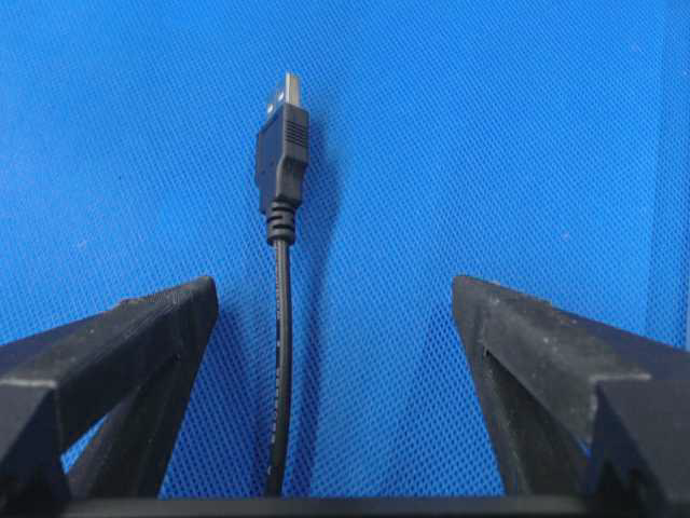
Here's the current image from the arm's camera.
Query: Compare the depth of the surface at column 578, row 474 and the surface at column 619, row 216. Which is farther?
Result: the surface at column 619, row 216
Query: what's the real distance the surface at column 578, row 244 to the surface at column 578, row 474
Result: 0.075 metres
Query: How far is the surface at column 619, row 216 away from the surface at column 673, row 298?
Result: 0.024 metres
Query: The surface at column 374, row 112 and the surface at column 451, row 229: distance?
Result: 0.041 metres
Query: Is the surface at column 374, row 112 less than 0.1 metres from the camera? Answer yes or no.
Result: no
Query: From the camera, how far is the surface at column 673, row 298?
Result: 0.168 metres
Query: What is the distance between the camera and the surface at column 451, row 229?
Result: 0.180 metres
